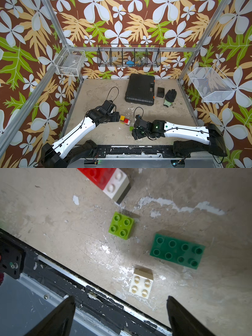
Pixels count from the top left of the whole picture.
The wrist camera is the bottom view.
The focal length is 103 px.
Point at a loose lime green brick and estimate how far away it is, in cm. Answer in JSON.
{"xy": [122, 225], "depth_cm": 15.5}
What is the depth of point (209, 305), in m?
0.16
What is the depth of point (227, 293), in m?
0.15
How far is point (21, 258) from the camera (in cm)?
23.3
